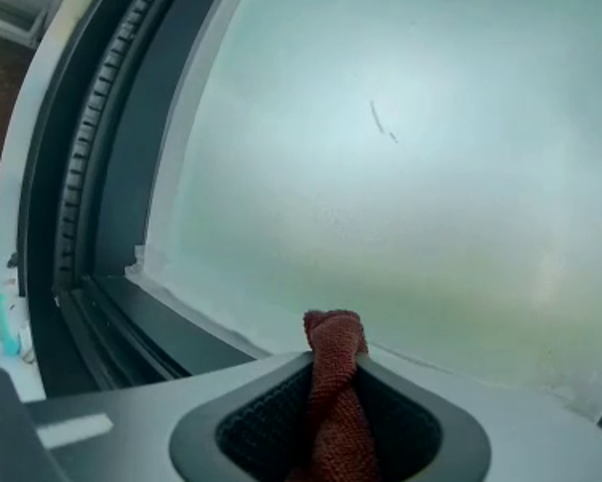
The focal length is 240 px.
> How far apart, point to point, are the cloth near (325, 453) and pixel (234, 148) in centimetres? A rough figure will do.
20 centimetres.
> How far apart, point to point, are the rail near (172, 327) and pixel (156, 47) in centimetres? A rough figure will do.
26 centimetres.
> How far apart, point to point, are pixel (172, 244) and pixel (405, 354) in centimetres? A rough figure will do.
21 centimetres.
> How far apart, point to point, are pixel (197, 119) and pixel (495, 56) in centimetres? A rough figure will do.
24 centimetres.
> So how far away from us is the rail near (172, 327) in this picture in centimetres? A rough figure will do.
17 centimetres.
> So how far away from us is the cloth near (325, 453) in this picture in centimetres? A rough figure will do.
7 centimetres.
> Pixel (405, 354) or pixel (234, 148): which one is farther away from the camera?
Pixel (234, 148).
